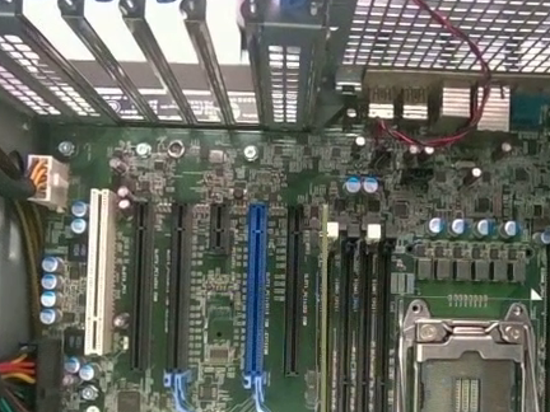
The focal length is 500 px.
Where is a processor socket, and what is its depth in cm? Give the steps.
Position in the image: (467, 406)
Edge pixels: (396, 395), (536, 395)
Size in the image = 536 − 396 = 140 px
Physical size ≈ 7.8 cm
Depth = focal length × physical size / size in the image = 500 × 7.8 / 140 = 27.9 cm
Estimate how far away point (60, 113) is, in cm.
25.9
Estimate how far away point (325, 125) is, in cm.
27.8
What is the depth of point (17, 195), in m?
0.22
